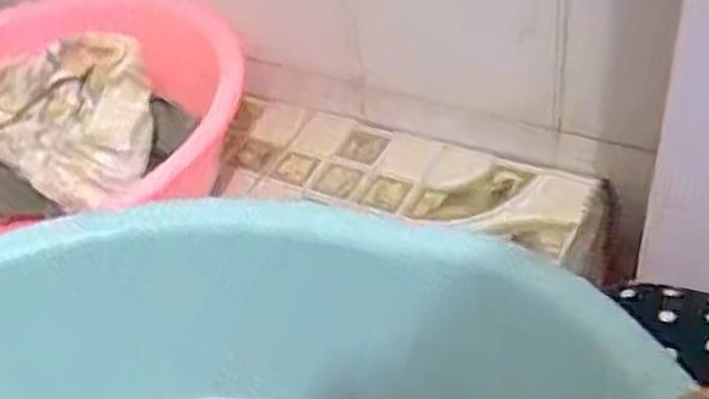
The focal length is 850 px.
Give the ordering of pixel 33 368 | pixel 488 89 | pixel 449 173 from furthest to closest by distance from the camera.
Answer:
pixel 449 173, pixel 488 89, pixel 33 368

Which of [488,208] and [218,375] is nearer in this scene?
[218,375]

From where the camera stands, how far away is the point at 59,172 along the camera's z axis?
780 millimetres

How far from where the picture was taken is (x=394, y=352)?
19.95 inches

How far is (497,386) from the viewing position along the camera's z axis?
18.76 inches

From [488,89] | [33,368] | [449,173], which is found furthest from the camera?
[449,173]

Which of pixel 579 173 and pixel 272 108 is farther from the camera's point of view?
pixel 272 108

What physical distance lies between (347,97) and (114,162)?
0.782ft

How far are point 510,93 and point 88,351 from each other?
0.424m

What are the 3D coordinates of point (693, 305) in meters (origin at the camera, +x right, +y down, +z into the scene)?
(0.176, 0.055, 0.439)

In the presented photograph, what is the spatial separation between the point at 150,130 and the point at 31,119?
0.426ft

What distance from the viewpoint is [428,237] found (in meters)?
0.464

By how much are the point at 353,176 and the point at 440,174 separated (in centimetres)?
10.1

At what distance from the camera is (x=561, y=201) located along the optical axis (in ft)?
2.515

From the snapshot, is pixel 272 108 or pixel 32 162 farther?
pixel 272 108

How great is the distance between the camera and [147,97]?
0.845 m

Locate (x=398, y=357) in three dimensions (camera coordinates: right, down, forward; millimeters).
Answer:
(26, 94, 508)

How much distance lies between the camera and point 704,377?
39.5cm

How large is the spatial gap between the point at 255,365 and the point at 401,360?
0.329 ft

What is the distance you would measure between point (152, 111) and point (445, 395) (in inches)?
18.53

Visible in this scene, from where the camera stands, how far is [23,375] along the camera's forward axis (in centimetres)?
53.2

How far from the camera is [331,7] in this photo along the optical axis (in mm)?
834

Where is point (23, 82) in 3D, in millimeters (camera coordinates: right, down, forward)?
(-333, -117, 859)
